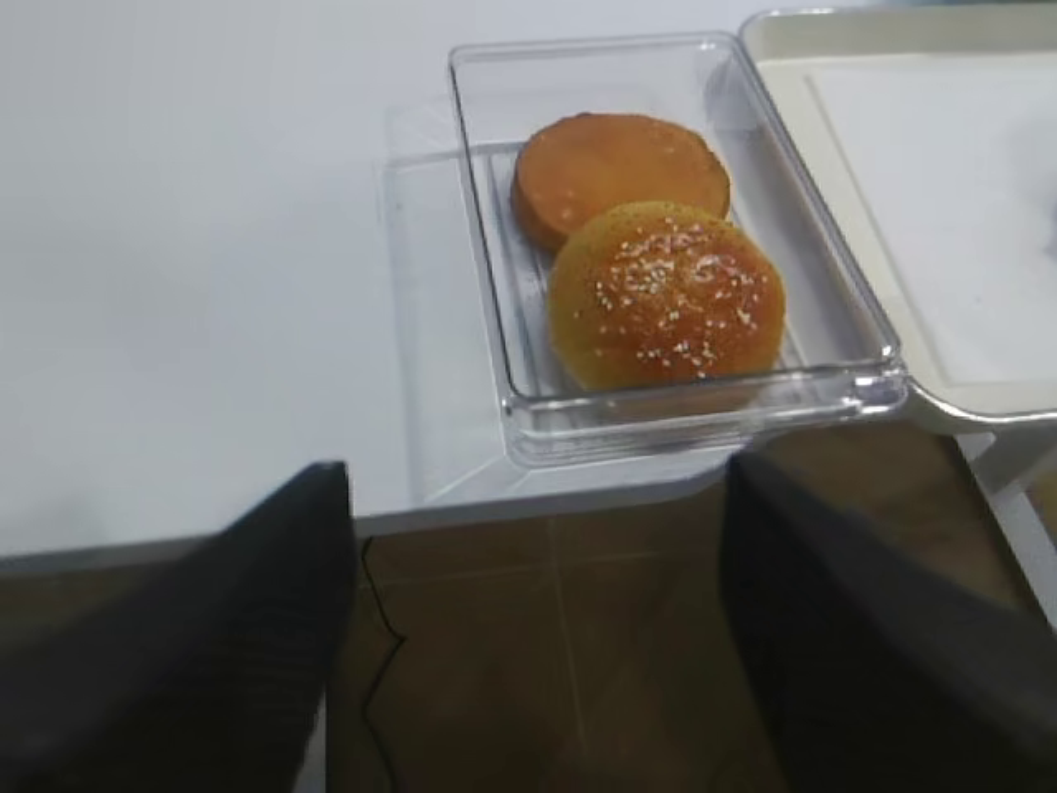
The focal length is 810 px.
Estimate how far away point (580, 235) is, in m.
0.309
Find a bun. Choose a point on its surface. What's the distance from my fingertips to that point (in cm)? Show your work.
Where the fingertips would meet: pixel (537, 545), depth ≈ 12.1 cm
Bun: pixel (588, 164), depth ≈ 35.7 cm
Forward = object depth - fingertip depth = 35.7 - 12.1 = 23.6 cm
Right of the fingertips ≈ 2.5 cm
Down from the fingertips ≈ -11.4 cm
Total distance = √(forward² + right² + down²) = √(23.6² + 2.5² + (-11.4)²) = 26.3 cm
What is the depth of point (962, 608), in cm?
7.6
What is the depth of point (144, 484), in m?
0.284
